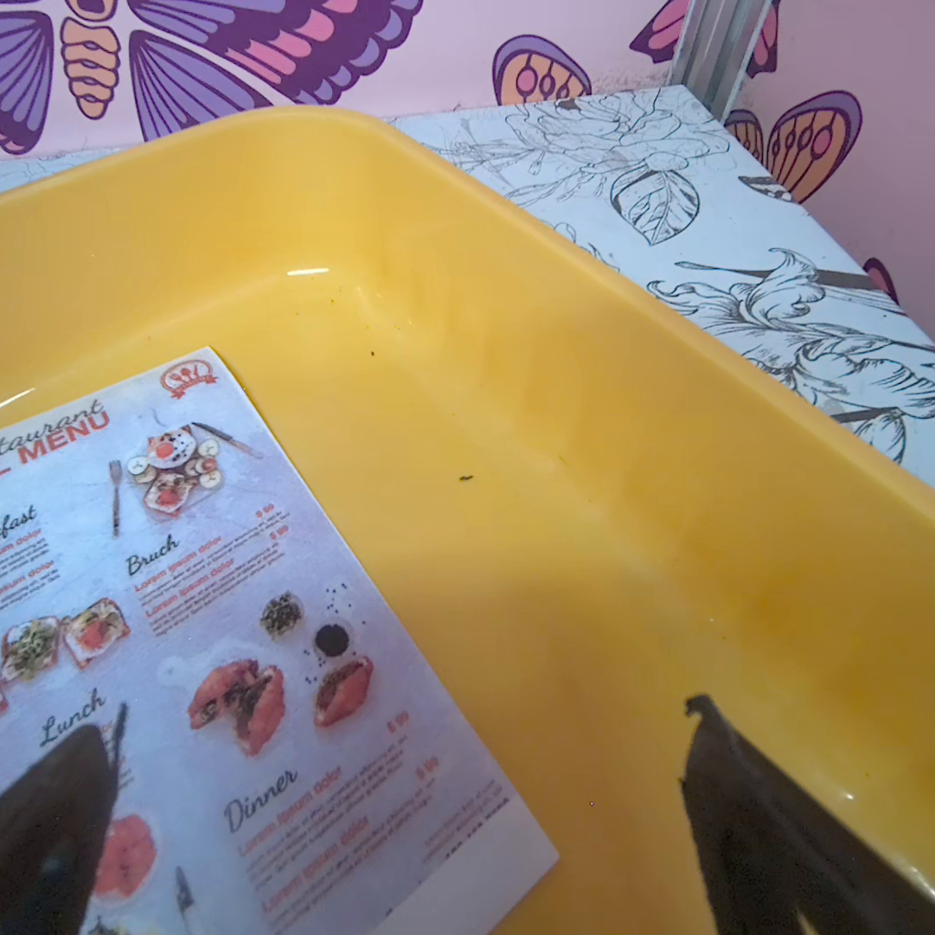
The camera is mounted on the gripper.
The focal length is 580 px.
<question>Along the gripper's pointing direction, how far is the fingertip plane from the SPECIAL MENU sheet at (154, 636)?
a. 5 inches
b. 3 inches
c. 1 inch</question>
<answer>b</answer>
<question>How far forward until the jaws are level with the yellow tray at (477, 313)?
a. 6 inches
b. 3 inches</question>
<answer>a</answer>
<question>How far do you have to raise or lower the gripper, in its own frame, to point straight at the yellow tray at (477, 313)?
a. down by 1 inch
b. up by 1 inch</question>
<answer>b</answer>
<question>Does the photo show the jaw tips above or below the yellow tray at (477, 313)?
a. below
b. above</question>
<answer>a</answer>
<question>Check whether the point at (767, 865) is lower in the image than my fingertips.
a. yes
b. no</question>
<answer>a</answer>
